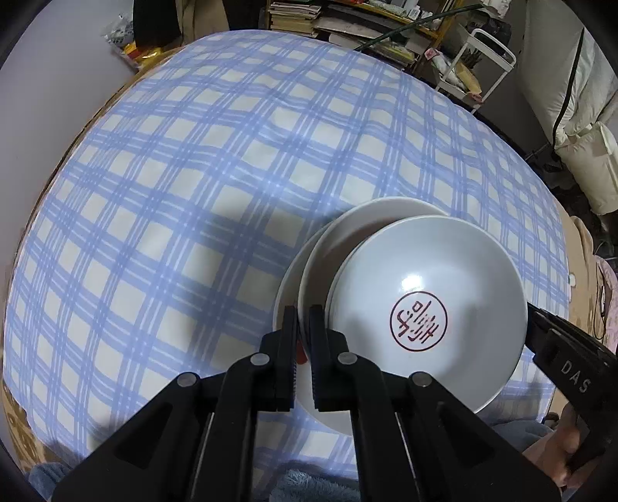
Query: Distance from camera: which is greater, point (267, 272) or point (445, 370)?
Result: point (267, 272)
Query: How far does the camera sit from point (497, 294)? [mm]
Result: 123
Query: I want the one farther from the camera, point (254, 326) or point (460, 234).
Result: point (254, 326)
